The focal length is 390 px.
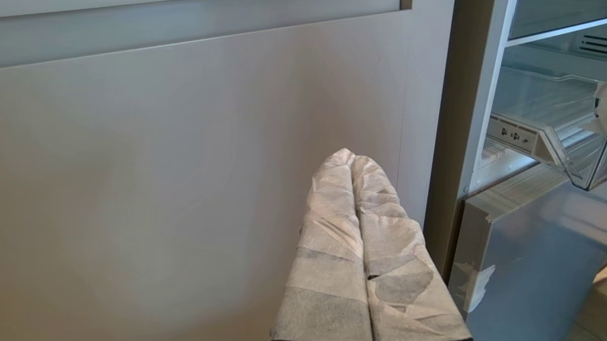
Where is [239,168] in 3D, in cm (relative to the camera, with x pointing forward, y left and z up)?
(38.4, 6.3, 0.2)

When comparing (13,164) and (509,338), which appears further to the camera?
(509,338)

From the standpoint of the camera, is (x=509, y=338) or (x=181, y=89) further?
(x=509, y=338)

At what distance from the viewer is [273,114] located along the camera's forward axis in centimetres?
37.8

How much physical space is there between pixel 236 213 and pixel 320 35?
0.643 ft

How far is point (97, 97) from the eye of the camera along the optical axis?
0.973ft

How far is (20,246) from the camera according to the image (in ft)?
1.03

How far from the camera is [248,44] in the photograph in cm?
33.7

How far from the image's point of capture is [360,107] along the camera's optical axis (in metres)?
0.43

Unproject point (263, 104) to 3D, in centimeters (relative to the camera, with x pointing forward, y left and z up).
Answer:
(36.8, 3.8, 6.2)

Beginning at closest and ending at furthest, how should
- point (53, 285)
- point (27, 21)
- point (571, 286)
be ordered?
point (27, 21) < point (53, 285) < point (571, 286)

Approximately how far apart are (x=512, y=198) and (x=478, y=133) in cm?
12.5

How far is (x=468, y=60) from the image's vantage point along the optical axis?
49.6 cm

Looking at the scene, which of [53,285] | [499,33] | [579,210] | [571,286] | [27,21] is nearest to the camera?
[27,21]

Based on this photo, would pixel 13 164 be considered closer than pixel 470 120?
Yes

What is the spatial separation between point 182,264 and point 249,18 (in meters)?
0.25

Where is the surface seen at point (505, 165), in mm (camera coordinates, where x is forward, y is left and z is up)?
(624, -333, 9)

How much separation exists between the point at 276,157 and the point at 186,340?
24.2cm

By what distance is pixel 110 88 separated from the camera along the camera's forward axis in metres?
0.30

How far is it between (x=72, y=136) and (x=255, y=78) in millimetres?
155

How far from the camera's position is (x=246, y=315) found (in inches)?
18.96

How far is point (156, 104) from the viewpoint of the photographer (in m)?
0.32

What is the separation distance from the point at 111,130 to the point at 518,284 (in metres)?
0.72
